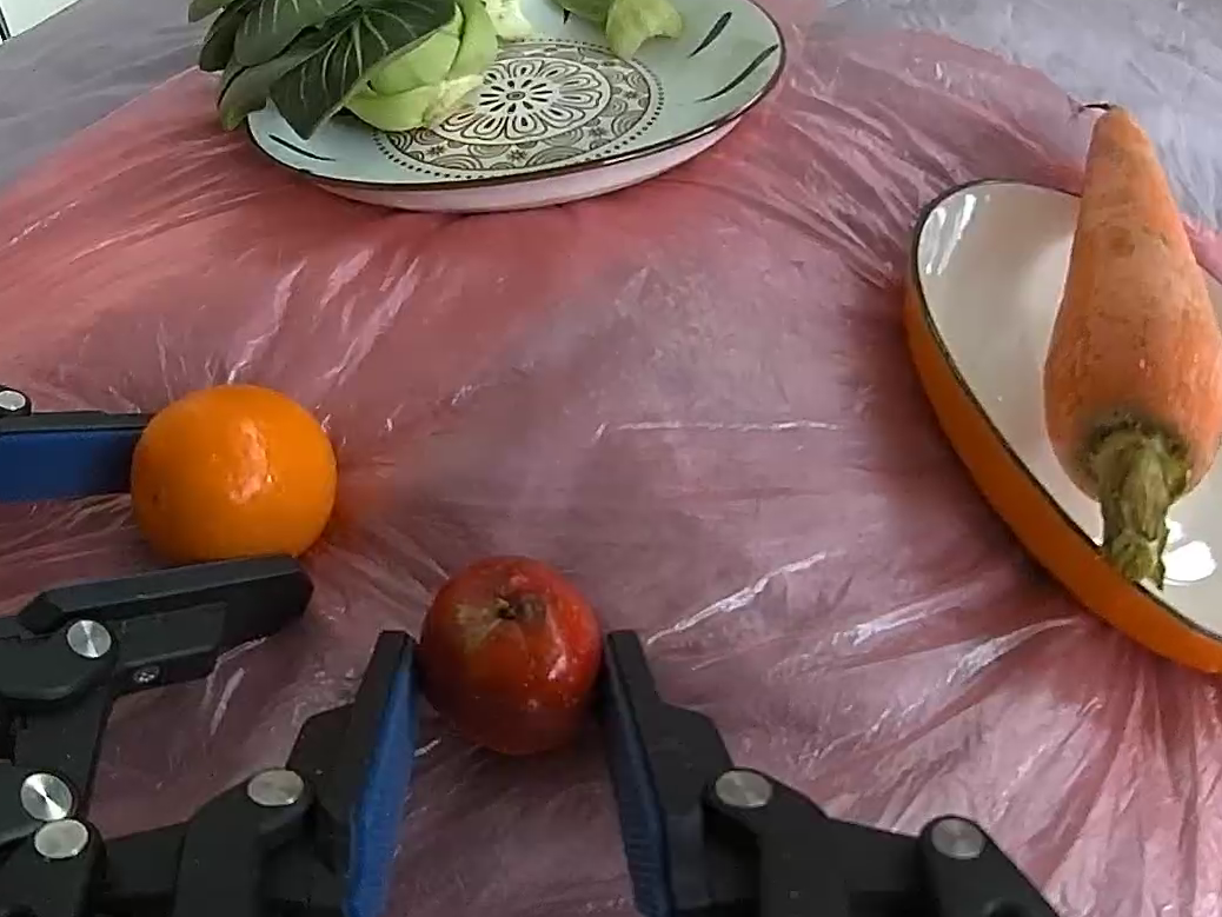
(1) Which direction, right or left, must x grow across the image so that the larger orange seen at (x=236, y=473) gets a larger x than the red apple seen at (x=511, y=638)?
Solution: Left.
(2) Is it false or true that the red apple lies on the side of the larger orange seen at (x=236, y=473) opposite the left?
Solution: True.
